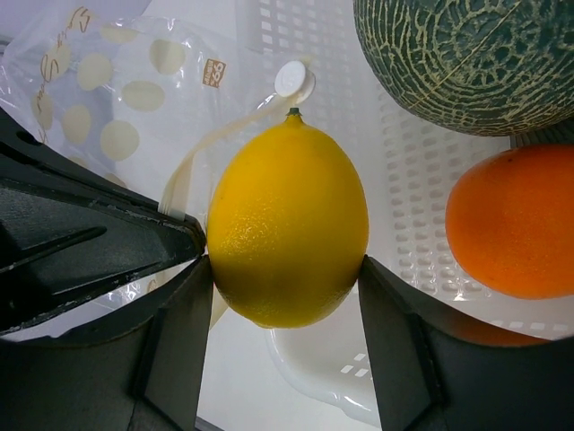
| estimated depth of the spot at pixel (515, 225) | 15 centimeters |
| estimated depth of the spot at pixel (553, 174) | 14 centimeters |
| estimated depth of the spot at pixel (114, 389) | 6 centimeters |
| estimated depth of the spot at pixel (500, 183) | 16 centimeters |
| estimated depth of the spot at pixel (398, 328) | 9 centimeters |
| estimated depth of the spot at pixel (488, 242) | 16 centimeters |
